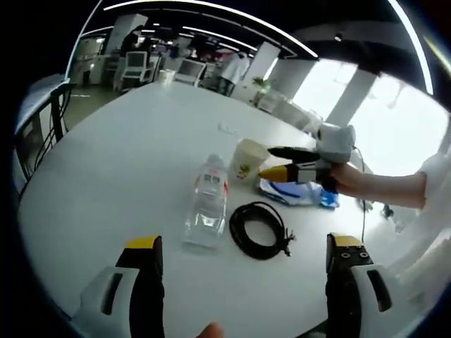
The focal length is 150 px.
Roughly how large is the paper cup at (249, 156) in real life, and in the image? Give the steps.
Actual size ≈ 9.3 cm
Edge pixels: (238, 179), (257, 142)
Apparent size = √((257 - 238)² + (179 - 142)²) = 42 px
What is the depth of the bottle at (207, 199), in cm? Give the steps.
Actual size ≈ 4.6 cm
Edge pixels: (193, 196), (225, 204)
Apparent size = √((225 - 193)² + (204 - 196)²) = 33 px
Distance from the camera = focal length × actual size / apparent size = 150 × 4.6 / 33 = 20.9 cm
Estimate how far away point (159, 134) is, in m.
0.34
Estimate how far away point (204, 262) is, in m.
0.17
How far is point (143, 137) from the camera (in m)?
0.30
